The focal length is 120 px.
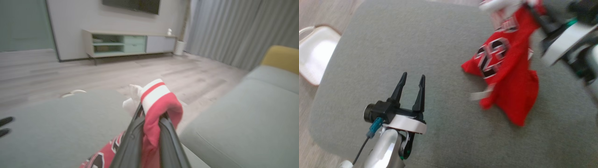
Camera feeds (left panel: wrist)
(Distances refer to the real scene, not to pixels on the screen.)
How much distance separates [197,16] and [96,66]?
3105mm

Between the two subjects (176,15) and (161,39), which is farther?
(176,15)

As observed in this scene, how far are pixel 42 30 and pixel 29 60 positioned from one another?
32.96 inches

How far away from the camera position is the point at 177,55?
125.28 inches

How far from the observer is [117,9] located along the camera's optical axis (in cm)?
196.1

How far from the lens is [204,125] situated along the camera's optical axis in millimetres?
480

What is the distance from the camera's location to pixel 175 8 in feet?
8.873

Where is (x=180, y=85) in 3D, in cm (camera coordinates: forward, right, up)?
(157.0, 42.0, 10.8)

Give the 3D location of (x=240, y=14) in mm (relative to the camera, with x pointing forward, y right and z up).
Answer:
(2506, 2073, 1815)

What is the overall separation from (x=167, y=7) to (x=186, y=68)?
151.5 centimetres

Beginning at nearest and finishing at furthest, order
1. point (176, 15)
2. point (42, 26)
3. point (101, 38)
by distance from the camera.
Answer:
point (101, 38) → point (42, 26) → point (176, 15)

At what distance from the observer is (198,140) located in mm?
444

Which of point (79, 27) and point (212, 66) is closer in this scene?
point (79, 27)

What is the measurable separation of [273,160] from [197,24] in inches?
148.50

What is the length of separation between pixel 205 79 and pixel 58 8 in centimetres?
239.2

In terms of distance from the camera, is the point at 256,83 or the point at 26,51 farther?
the point at 26,51

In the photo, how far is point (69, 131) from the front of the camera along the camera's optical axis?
1.141ft

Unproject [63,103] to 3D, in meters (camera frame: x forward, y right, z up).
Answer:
(0.468, -0.354, -0.039)

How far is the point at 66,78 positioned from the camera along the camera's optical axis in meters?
1.408

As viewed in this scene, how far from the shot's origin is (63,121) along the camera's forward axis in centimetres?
38.0

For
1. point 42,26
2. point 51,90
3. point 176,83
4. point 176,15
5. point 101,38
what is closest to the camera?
point 51,90

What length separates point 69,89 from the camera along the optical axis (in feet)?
3.970

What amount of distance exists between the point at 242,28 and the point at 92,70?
3310 mm
